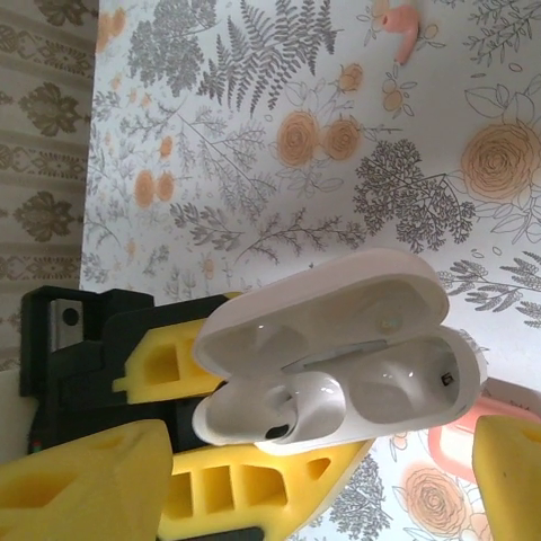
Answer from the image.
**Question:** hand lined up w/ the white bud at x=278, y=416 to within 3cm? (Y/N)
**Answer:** Y.

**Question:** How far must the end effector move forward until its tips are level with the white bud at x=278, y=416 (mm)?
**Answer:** About 11mm.

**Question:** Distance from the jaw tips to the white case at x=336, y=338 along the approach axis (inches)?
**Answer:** About 0.4in.

